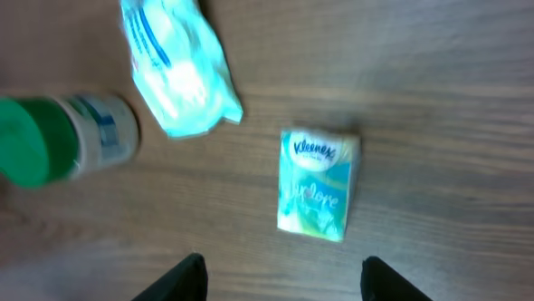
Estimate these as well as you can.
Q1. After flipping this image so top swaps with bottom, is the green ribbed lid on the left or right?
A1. left

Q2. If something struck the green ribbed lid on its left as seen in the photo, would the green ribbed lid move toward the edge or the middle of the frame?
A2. the middle

